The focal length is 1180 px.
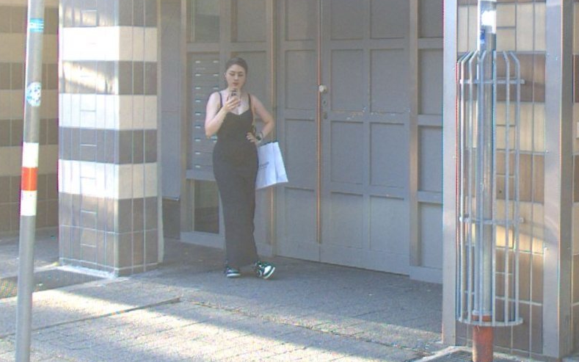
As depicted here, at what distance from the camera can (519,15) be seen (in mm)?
6192

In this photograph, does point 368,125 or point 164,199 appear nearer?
point 368,125

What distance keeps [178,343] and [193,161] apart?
12.8 ft

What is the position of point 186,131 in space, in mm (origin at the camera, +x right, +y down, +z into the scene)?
(-902, -418, 10712)

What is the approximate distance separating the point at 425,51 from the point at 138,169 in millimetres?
2325

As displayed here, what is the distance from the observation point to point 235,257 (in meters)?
8.86

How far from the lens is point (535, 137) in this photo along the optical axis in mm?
6135

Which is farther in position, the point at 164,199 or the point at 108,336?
the point at 164,199

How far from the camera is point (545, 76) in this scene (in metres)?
6.08

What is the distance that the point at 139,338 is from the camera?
715 cm

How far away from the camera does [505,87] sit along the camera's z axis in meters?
6.25

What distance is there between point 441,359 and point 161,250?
352cm

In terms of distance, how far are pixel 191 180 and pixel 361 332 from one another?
13.5 ft

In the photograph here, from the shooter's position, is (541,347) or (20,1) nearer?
(541,347)

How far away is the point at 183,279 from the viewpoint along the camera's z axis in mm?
8916

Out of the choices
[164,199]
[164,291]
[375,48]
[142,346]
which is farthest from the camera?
[164,199]

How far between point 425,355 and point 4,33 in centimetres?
618

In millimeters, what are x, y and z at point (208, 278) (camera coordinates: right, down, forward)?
(-576, 667, 8811)

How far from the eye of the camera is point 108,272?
919cm

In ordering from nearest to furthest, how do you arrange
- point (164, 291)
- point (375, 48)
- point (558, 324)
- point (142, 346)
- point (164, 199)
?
point (558, 324), point (142, 346), point (164, 291), point (375, 48), point (164, 199)

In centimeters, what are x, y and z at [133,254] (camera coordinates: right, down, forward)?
(-114, 51, 913)

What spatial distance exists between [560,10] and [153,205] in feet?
13.7

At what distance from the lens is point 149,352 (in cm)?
686
